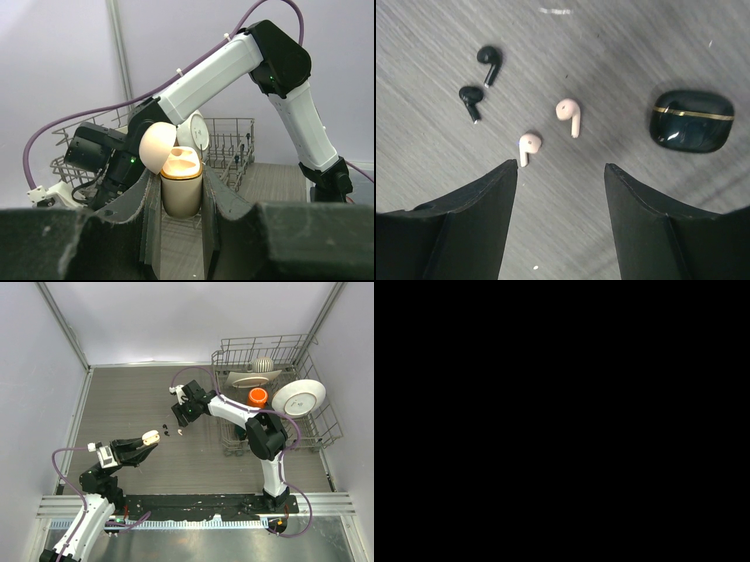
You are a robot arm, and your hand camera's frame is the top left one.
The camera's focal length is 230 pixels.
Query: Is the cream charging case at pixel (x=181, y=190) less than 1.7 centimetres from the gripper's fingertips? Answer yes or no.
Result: No
